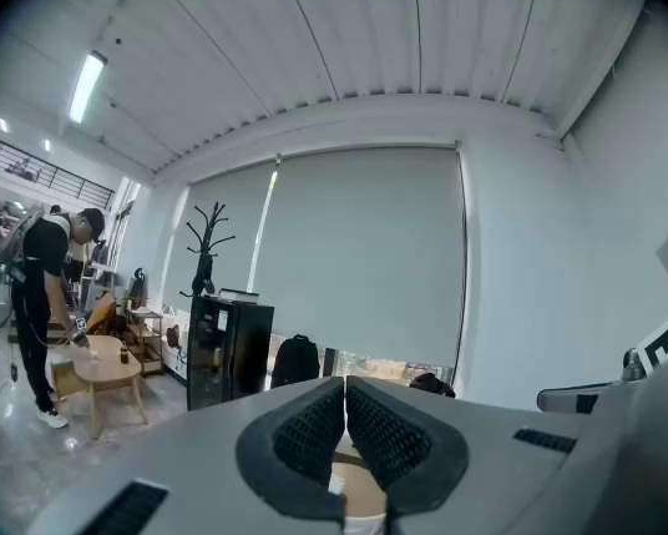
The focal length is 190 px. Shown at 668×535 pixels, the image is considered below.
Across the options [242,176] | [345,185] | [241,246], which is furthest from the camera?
[242,176]

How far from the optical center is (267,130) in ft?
6.400

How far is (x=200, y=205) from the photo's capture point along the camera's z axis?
100.68 inches

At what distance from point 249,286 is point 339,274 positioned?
95.4 centimetres

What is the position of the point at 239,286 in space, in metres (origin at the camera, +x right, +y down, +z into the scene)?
(-0.998, 0.187, 1.894)

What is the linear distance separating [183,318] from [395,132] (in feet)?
10.876

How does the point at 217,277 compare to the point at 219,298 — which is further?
the point at 217,277

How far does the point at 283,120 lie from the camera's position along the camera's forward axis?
1.902 metres

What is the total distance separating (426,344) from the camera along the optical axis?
122.6 cm

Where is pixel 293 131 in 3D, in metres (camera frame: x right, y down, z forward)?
(-0.473, -1.552, 1.915)

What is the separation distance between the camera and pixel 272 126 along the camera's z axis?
6.353 ft

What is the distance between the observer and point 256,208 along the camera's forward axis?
209.0 centimetres

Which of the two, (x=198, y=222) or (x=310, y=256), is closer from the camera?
(x=310, y=256)

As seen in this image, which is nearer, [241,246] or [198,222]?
[241,246]

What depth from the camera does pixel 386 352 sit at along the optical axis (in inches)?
51.30

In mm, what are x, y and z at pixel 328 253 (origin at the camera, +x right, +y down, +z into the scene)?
(-49, -121, 1650)

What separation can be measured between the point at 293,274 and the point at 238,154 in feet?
6.352

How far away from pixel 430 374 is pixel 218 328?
1.383 meters

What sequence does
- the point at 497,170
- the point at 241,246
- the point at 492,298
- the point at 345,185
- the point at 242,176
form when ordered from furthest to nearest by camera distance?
the point at 242,176 → the point at 241,246 → the point at 345,185 → the point at 497,170 → the point at 492,298

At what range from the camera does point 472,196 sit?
4.081 ft

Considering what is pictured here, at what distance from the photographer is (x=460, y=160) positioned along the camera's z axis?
4.825 feet

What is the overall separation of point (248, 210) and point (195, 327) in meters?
1.489

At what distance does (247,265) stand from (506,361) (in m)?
2.345
